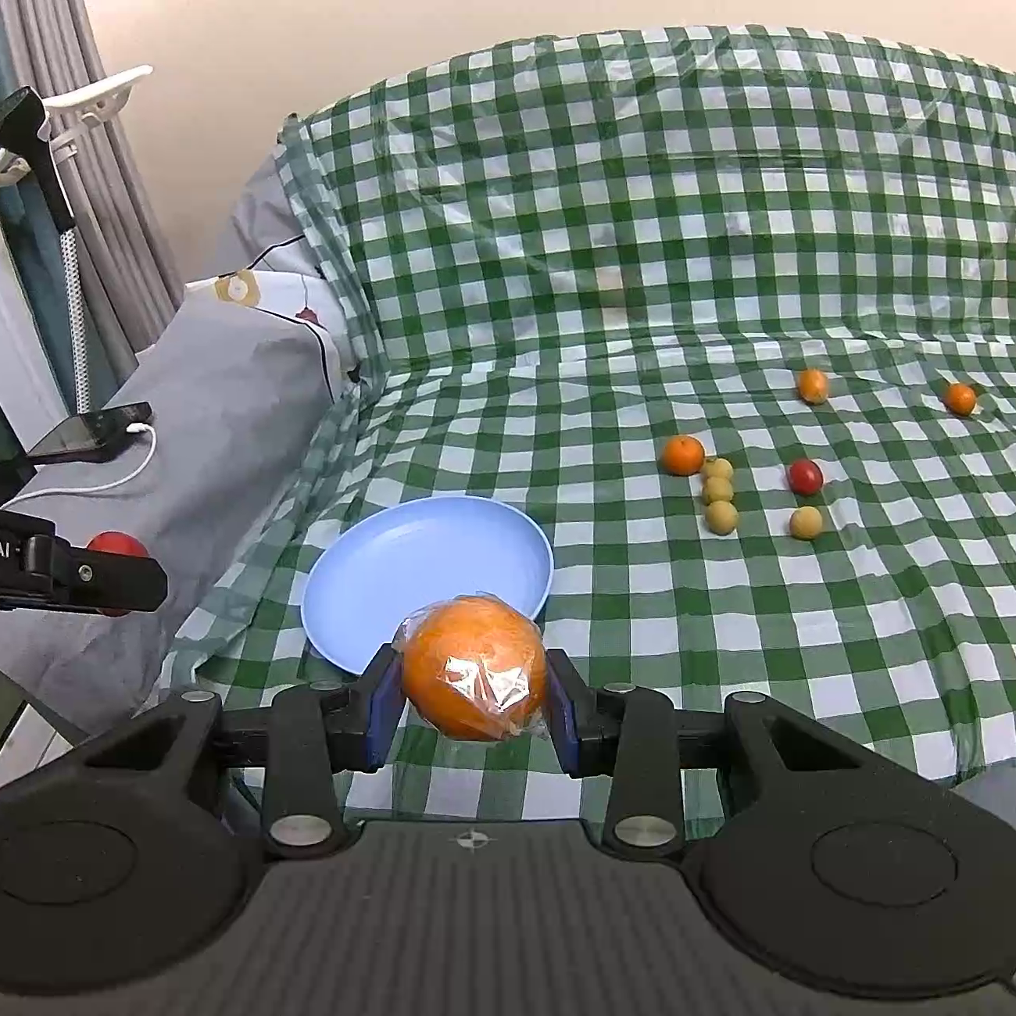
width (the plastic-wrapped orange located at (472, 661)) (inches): 1.3
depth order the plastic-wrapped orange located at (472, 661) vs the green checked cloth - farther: green checked cloth
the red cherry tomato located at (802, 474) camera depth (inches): 17.9
